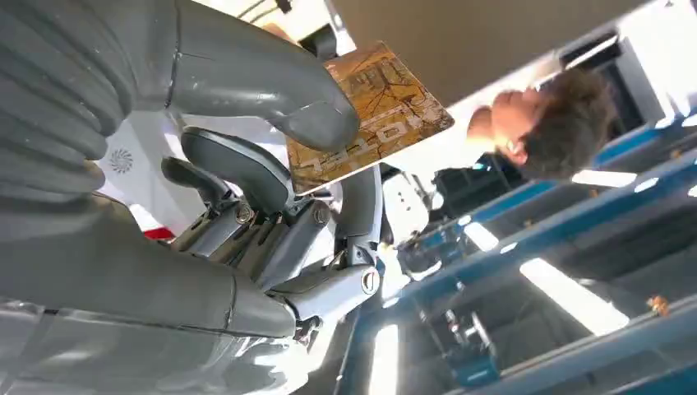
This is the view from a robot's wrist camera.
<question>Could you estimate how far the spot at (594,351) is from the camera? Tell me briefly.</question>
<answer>It's 196cm away.</answer>
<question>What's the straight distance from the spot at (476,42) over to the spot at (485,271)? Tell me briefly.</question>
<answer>376cm or so.</answer>
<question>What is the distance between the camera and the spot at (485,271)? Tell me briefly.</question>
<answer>The spot at (485,271) sits about 370cm away.</answer>
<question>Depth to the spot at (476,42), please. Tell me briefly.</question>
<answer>It's about 29cm away.</answer>
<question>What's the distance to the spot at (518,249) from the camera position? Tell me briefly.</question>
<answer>I'd estimate 363cm.</answer>
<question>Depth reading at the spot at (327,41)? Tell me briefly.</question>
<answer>I'd estimate 73cm.</answer>
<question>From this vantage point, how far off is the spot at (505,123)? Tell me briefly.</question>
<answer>Roughly 83cm.</answer>
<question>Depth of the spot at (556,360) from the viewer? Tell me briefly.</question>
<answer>The spot at (556,360) sits about 201cm away.</answer>
